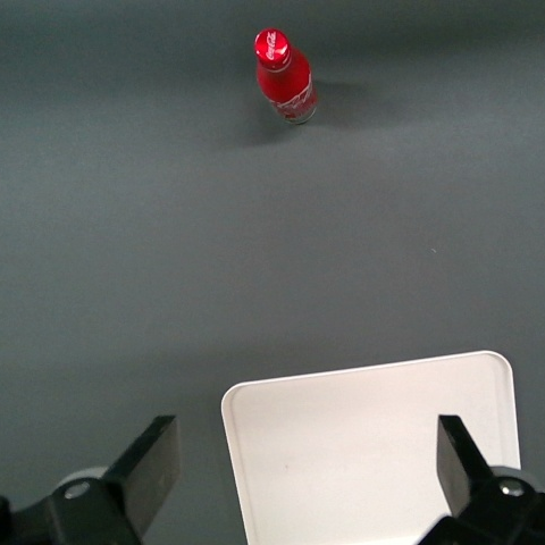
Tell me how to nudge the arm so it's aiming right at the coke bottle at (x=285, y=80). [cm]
Shift it 3.3 centimeters left and 19.5 centimeters up.
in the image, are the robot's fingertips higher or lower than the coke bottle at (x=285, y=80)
In the image, the robot's fingertips appear lower than the coke bottle at (x=285, y=80).
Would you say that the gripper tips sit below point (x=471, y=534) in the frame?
No.
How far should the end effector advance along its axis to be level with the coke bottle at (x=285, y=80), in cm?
Approximately 26.5 centimeters.
